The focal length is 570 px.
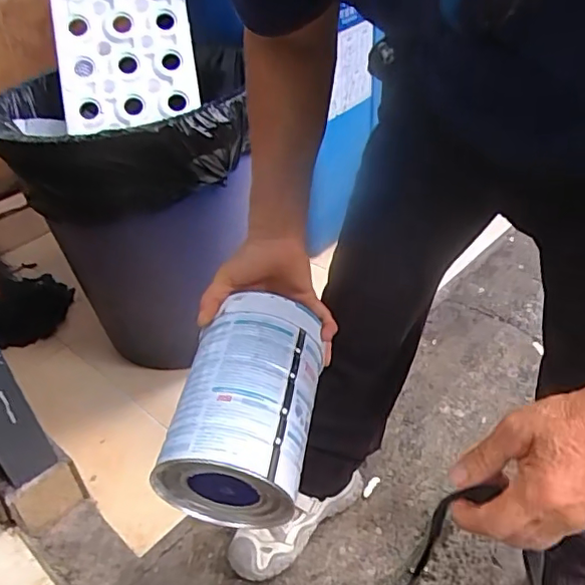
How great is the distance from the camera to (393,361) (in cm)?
72.9

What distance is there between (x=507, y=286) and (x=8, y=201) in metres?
1.336

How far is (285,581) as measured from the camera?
857 mm

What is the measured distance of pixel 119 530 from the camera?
3.085ft

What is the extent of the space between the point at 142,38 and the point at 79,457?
2.620ft

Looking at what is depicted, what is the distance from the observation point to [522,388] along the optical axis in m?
1.136

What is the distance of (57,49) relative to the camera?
1.057 meters

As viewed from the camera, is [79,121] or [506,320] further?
[506,320]

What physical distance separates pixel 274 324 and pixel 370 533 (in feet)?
1.753

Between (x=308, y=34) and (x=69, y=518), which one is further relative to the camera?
(x=69, y=518)

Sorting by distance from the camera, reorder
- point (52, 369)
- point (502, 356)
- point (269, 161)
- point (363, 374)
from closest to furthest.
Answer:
point (269, 161) < point (363, 374) < point (502, 356) < point (52, 369)

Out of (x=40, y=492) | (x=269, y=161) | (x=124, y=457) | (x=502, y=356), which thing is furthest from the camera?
(x=502, y=356)

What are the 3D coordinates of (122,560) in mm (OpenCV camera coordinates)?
(-270, 426, 907)

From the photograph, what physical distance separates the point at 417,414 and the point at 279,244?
2.084ft

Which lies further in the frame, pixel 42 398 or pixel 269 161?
pixel 42 398

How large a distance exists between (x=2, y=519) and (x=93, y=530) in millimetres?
148

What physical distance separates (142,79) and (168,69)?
0.180 ft

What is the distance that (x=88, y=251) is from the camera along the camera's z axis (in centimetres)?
107.5

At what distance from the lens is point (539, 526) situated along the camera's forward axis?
359 millimetres

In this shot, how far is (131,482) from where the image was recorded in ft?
3.337

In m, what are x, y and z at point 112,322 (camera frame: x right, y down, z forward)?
(-0.365, 0.061, 1.164)

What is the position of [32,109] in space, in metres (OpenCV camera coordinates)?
(-0.490, -0.345, 1.082)

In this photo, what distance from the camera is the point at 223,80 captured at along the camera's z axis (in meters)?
1.152
